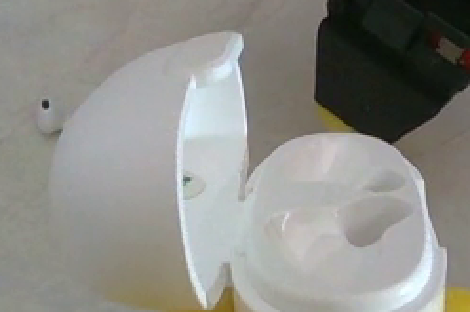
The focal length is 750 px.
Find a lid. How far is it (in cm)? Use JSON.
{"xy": [151, 155], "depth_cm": 6.2}
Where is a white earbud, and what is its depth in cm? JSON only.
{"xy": [50, 111], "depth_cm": 33.1}
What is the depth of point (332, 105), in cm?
31.6
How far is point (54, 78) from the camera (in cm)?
35.6
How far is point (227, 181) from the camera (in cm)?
9.0
